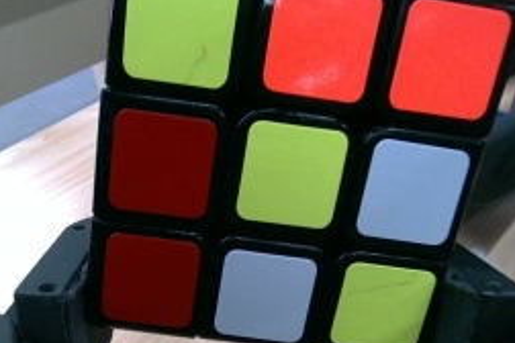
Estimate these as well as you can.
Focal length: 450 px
Query: Is the cube at (x=289, y=168) more than 3 cm in width?
a) Yes b) No
Result: b) No
